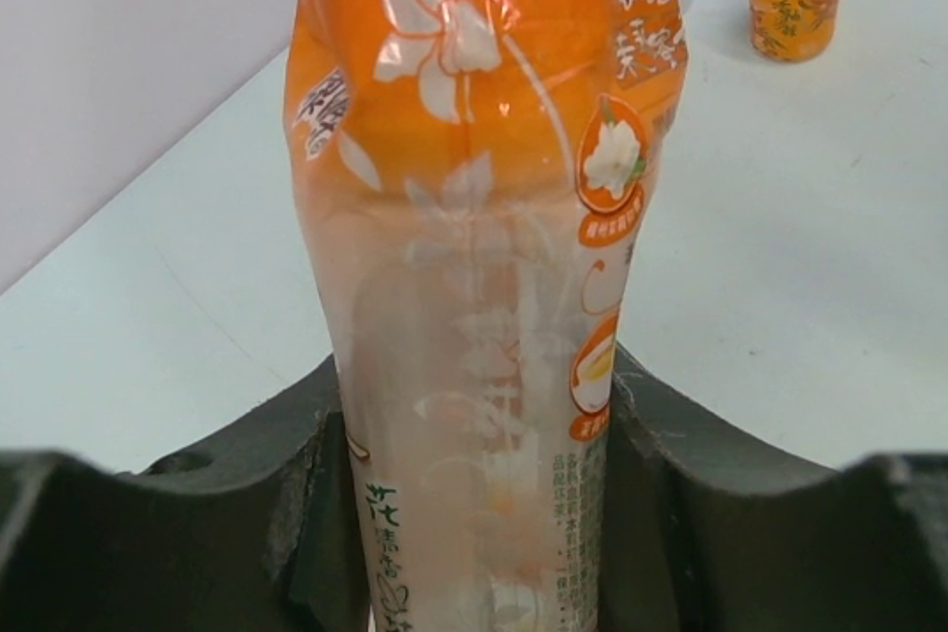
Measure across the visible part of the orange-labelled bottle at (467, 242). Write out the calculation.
Real size: about 4.1 cm
Edges: (305, 242), (635, 242)
Apparent size = 635 - 305 = 330 px
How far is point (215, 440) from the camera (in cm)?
8.4
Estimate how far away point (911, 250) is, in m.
0.44
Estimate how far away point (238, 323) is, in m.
0.56
